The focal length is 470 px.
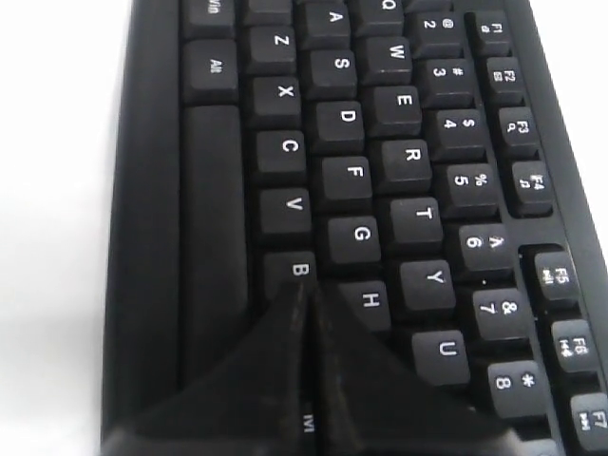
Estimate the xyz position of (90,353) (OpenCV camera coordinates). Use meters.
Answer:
(-0.060, 0.041, 0.133)

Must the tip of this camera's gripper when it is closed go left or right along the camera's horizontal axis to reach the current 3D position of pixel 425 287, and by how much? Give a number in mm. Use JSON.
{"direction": "right", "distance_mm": 32}

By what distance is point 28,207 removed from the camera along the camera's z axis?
144 millimetres

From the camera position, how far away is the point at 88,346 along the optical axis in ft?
0.440

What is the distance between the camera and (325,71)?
150 mm

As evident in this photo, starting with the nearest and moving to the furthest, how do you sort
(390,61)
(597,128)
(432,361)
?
(432,361) → (390,61) → (597,128)

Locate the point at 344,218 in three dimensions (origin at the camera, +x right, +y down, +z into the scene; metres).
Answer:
(0.012, 0.003, 0.134)

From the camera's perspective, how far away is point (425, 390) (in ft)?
0.224

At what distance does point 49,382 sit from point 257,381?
9.0cm

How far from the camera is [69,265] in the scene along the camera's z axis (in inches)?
5.53

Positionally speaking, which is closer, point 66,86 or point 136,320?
point 136,320

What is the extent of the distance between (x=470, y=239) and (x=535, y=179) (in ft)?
0.098

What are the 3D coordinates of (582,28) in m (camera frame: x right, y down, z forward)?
(0.115, -0.075, 0.195)

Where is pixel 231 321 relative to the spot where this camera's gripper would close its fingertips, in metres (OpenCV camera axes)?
(-0.020, -0.004, 0.003)

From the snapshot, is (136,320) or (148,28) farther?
(148,28)

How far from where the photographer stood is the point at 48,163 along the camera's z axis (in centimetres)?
15.0

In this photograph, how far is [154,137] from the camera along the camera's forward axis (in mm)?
142

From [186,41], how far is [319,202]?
7.0 cm

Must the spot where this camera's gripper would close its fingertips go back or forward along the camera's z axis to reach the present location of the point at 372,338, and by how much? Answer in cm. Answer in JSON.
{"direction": "back", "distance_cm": 3.3}

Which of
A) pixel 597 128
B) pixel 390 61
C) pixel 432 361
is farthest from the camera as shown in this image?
pixel 597 128

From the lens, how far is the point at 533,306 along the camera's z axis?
133 millimetres

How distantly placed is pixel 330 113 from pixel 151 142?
2.16 inches

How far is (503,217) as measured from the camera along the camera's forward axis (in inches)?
5.59

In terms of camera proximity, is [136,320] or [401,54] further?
[401,54]

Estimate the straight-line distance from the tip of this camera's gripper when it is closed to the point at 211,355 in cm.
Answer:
2.5

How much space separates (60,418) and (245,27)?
128 mm

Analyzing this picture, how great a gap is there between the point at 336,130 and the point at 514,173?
0.055m
